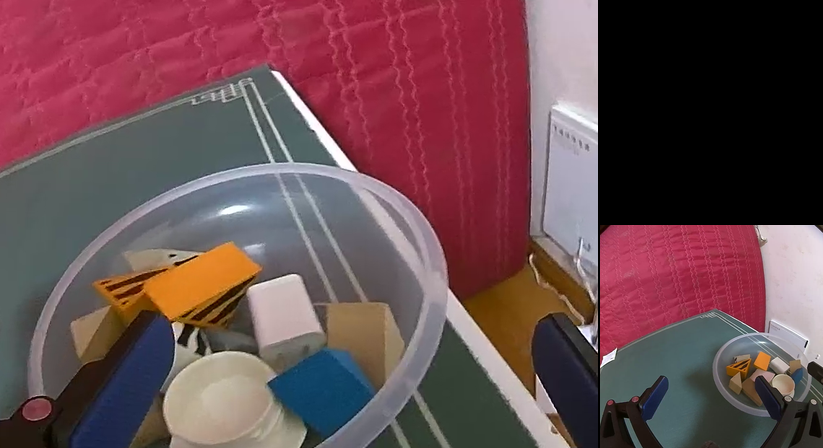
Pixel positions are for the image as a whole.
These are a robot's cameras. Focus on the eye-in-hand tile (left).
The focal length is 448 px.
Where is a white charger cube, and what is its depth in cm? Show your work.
Location: (281, 312)
Endpoints: (253, 334), (315, 310)
Apparent span = √((315 - 253)² + (334 - 310)²) = 66 px
Actual span ≈ 3.1 cm
Distance = focal length × actual span / apparent span = 448 × 3.1 / 66 = 21.0 cm
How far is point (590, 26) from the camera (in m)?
0.65
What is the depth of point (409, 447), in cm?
15.8
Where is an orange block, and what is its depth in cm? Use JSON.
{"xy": [205, 276], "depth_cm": 21.6}
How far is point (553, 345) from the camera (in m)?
0.10
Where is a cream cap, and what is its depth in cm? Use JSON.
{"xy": [231, 413], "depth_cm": 15.8}
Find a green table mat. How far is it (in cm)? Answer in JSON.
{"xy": [61, 189], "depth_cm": 42.0}
